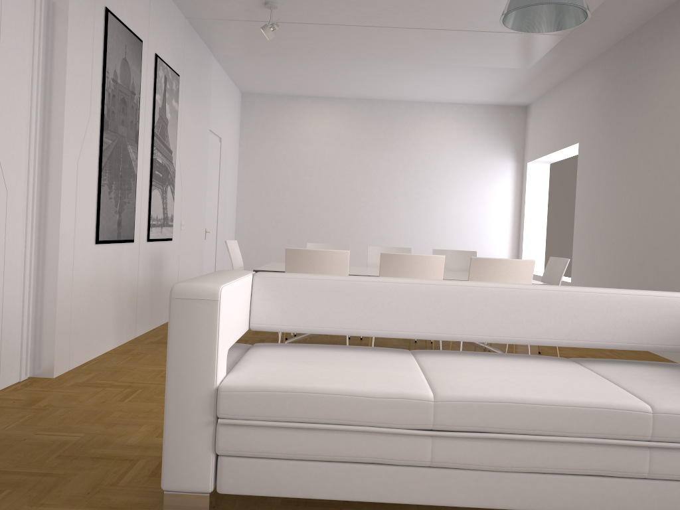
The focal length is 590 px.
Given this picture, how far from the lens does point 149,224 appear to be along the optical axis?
5607 millimetres

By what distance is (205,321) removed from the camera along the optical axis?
6.69ft

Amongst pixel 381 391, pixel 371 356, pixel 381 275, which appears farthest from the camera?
pixel 381 275

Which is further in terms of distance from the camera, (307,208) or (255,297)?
(307,208)

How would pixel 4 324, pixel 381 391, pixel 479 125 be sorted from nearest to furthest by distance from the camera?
pixel 381 391 < pixel 4 324 < pixel 479 125

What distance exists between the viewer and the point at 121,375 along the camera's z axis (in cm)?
405

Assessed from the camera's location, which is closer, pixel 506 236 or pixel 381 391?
pixel 381 391

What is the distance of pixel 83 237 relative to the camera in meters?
4.23

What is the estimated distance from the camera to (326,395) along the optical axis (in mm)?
2028

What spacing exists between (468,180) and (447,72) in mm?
2516

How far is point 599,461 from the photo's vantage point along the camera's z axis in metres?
2.02

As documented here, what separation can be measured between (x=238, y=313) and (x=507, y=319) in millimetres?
1194

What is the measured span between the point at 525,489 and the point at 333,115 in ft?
30.4

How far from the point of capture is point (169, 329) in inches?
80.7

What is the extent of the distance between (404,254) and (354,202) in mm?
6506

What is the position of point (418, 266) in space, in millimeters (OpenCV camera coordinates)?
(576, 175, 4310)

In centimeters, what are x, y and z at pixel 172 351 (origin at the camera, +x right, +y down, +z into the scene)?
(-58, 38, 205)

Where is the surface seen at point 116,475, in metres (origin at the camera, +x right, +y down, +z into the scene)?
(-0.93, 0.97, 2.45)

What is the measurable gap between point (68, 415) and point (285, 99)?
8341 mm

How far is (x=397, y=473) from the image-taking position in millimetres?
2045

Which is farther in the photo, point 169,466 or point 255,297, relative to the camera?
point 255,297

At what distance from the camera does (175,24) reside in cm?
613

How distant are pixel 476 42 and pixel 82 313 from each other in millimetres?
5127
